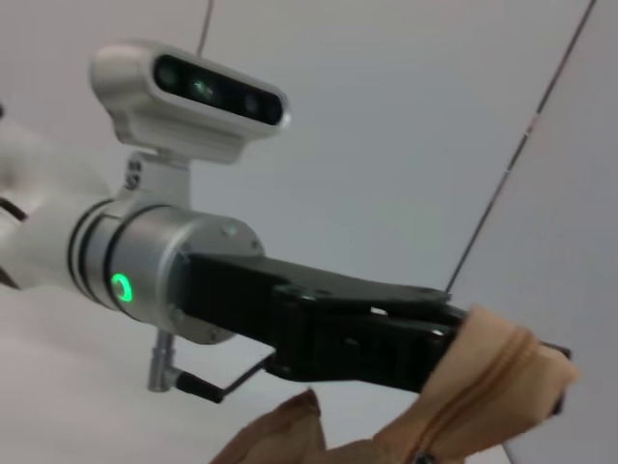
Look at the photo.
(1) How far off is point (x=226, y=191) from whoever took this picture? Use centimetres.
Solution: Looks like 73.0 centimetres.
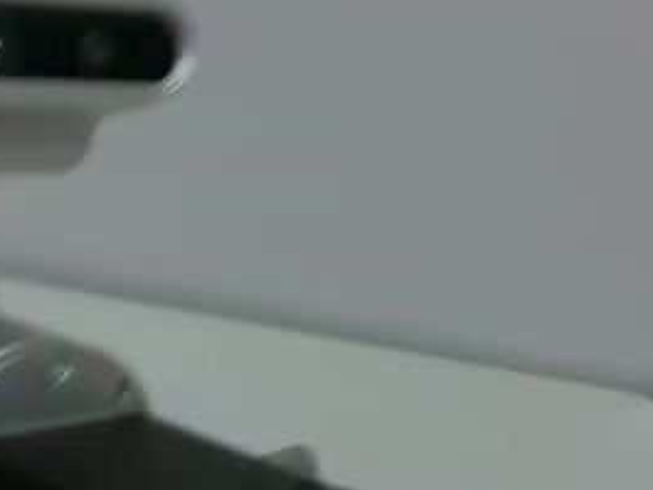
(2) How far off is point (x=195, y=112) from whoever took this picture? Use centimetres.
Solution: Looks like 76.0 centimetres.
